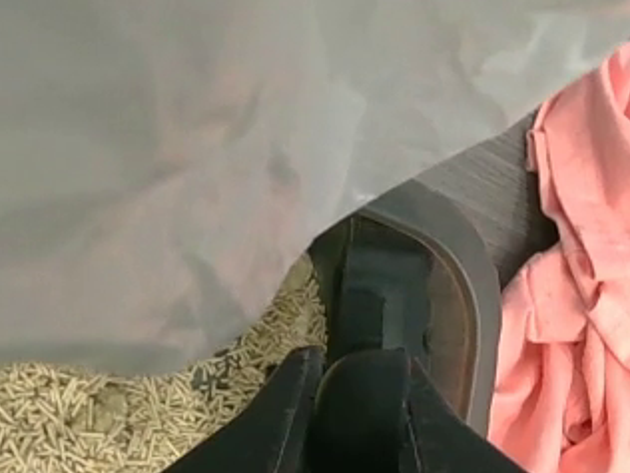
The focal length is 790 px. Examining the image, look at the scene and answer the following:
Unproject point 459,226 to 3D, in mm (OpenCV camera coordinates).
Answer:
(42, -3, 228)

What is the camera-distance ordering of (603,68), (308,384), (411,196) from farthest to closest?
(603,68), (411,196), (308,384)

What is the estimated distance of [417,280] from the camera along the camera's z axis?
0.712 ft

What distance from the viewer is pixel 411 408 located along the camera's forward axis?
0.11m

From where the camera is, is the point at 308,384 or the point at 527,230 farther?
the point at 527,230

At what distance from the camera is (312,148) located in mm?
185

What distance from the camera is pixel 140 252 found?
0.19 metres

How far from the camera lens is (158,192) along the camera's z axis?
193 millimetres

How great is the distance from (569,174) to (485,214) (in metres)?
0.05

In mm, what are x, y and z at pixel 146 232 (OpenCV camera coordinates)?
(-41, -1, 193)

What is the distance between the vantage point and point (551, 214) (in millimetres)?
383

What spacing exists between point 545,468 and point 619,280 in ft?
0.32

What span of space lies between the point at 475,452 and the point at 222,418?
8.57 inches

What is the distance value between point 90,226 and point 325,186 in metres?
0.06

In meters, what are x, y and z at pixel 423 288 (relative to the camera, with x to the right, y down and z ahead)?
(0.031, 0.015, 0.220)

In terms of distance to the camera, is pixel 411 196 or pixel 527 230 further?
pixel 527 230

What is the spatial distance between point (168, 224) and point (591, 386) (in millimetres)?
255

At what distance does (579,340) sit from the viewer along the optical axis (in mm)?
378

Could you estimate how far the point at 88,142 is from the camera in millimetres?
190

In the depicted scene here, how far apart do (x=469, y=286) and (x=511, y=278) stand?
0.572 feet

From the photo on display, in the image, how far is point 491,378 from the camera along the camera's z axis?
24.0cm

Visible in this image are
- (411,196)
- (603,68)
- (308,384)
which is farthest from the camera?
(603,68)

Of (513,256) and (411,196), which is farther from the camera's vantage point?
(513,256)
